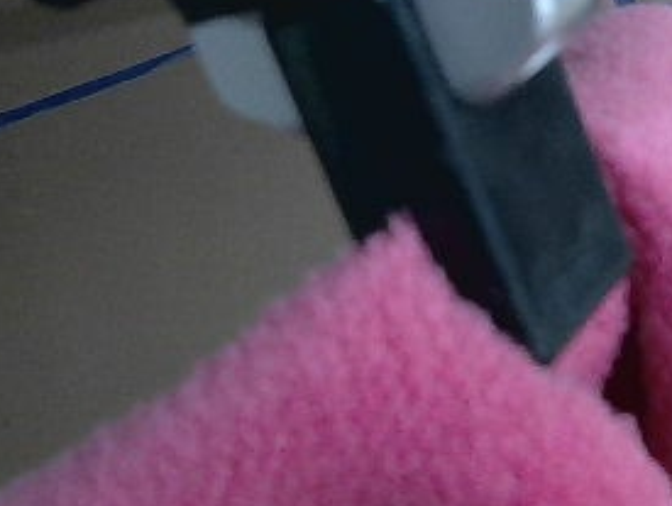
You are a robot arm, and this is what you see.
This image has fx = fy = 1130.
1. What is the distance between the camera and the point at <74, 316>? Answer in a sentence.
The point at <74, 316> has a depth from the camera of 53.4 centimetres.
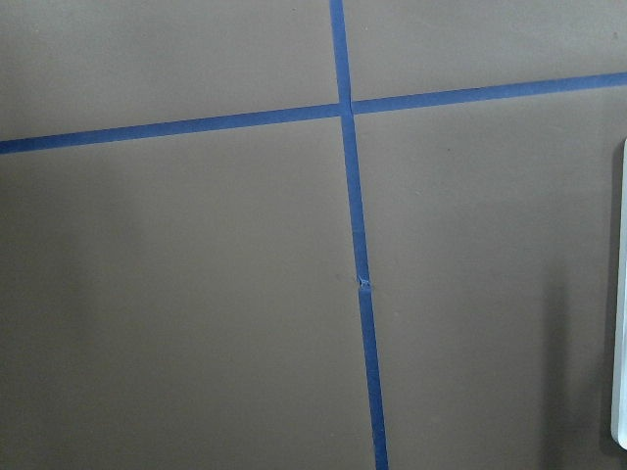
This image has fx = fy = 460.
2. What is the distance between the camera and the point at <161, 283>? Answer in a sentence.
The point at <161, 283> has a depth from the camera of 35.3 centimetres.
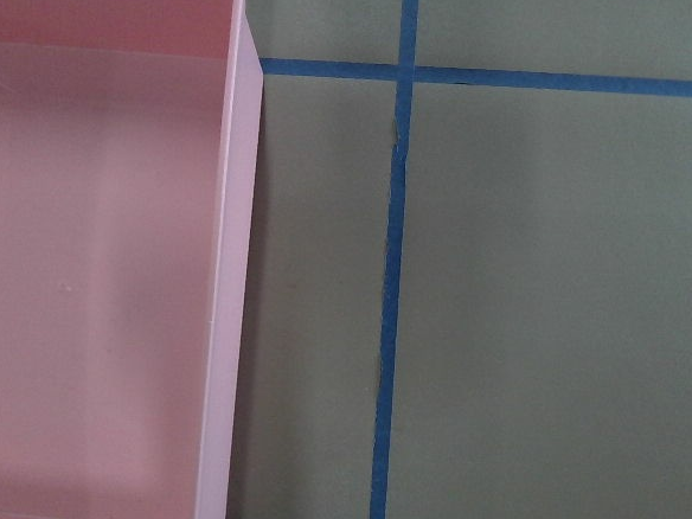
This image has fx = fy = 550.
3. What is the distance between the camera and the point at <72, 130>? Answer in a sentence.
The point at <72, 130> has a depth from the camera of 35.3 centimetres.
